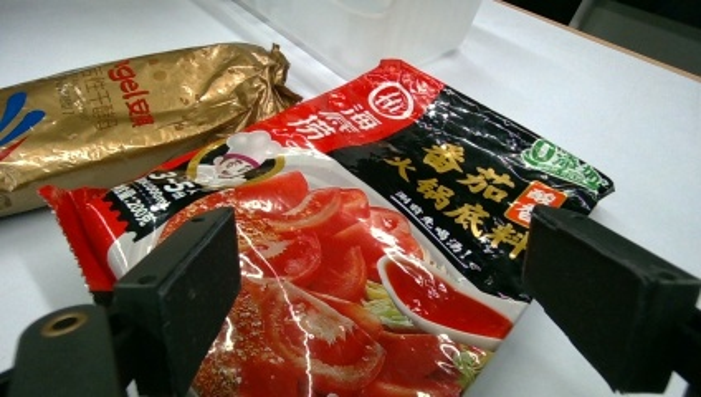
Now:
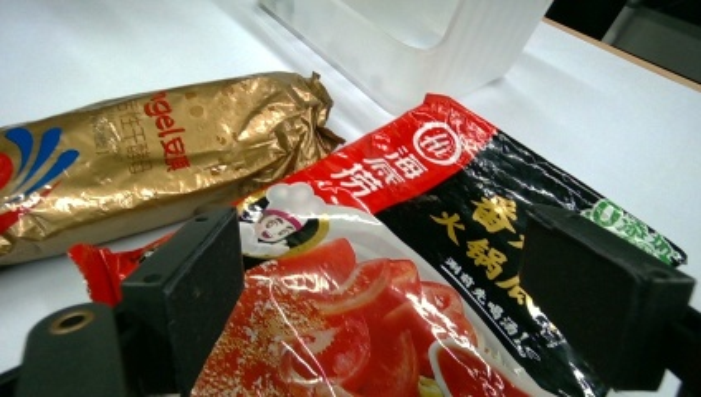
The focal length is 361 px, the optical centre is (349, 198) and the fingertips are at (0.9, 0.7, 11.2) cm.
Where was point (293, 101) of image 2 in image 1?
[251, 64]
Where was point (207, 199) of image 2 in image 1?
[172, 151]
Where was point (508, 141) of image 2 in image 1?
[455, 95]
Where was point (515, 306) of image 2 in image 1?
[460, 230]
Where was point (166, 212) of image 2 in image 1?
[133, 165]
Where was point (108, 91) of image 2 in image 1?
[71, 63]
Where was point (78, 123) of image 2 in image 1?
[43, 87]
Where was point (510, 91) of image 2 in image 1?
[464, 61]
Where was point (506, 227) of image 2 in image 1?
[454, 168]
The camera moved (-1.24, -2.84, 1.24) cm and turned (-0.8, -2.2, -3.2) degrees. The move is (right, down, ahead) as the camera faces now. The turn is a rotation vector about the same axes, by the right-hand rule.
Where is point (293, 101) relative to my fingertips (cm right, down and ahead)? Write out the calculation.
In image 1: (251, 64)
Lens distortion: small
Corrected for the turn = (251, 64) rotated by (0.8, 2.2, 3.2) degrees = (273, 55)
Disparity in y = 55 - 101 = -46 px
Pixels from centre = 55 - 198 = -143 px
Depth = (focal length × move down - pixels from centre × move ahead) / disparity = (361 × (-2.84) - (-143) × 1.24) / (-46) = (-1025.24 - (-177.32)) / (-46) = -847.92 / (-46) = 18.4 cm
Right of the camera = (x - centre x) × depth / focal length = (293 - 349) × 18.4 / 361 = -2.9 cm
Down from the camera = (y - centre y) × depth / focal length = (101 - 198) × 18.4 / 361 = -4.9 cm
Offset = (right, down, depth) - fingertips = (-2.9, -4.9, 18.4) - (0.9, 0.7, 11.2) = (-3.8, -5.6, 7.2) cm
Would closing now pinch that exact spot? no
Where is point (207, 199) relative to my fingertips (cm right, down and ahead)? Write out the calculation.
In image 1: (172, 151)
Lens distortion: small
Corrected for the turn = (172, 151) rotated by (0.8, 2.2, 3.2) degrees = (192, 137)
Disparity in y = 137 - 199 = -62 px
Pixels from centre = 137 - 198 = -61 px
Depth = (focal length × move down - pixels from centre × move ahead) / disparity = (361 × (-2.84) - (-61) × 1.24) / (-62) = (-1025.24 - (-75.64)) / (-62) = -949.6 / (-62) = 15.3 cm
Right of the camera = (x - centre x) × depth / focal length = (207 - 349) × 15.3 / 361 = -6.0 cm
Down from the camera = (y - centre y) × depth / focal length = (199 - 198) × 15.3 / 361 = 0.0 cm
Offset = (right, down, depth) - fingertips = (-6.0, 0.0, 15.3) - (0.9, 0.7, 11.2) = (-6.9, -0.7, 4.1) cm
Would closing now pinch that exact spot? no
